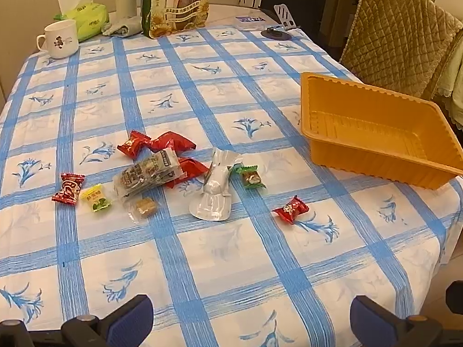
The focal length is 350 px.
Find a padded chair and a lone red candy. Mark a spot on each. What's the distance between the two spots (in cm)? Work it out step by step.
Padded chair: at (399, 48), depth ≈ 101.3 cm
Lone red candy: at (290, 210), depth ≈ 41.3 cm
Gap in the image plane ≈ 73.6 cm
Depth gap = 101.3 - 41.3 = 60.0 cm
Straight-line distance = sqrt(gap in the image plane^2 + depth gap^2) = sqrt(73.6^2 + 60.0^2) = 95.0 cm
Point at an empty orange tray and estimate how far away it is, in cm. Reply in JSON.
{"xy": [380, 136], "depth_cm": 58.3}
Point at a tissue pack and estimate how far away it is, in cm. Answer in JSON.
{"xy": [83, 11], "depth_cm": 74.7}
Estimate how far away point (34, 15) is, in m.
1.138
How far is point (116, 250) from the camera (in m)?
0.368
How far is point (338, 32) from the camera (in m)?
2.895
